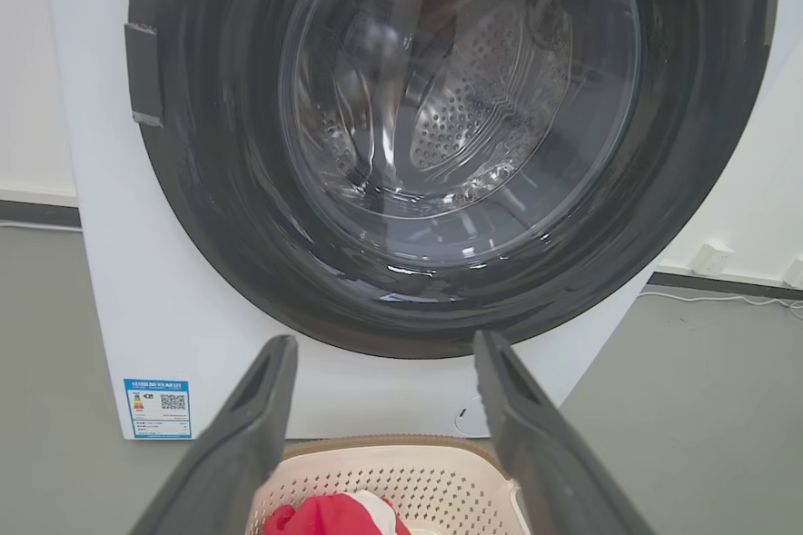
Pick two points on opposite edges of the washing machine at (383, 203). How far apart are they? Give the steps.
True span: about 53.4 cm
Edges: (79, 203), (700, 203)
Apparent span = 700 - 79 = 621 px
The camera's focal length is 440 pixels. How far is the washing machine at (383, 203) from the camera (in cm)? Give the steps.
Distance = focal length * true span / apparent span = 440 * 53.4 / 621 = 37.8 cm
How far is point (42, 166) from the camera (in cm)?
87.6
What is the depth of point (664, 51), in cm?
34.1
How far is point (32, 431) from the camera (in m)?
0.53
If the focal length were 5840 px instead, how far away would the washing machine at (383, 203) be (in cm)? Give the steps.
Distance = focal length * true span / apparent span = 5840 * 53.4 / 621 = 502.2 cm
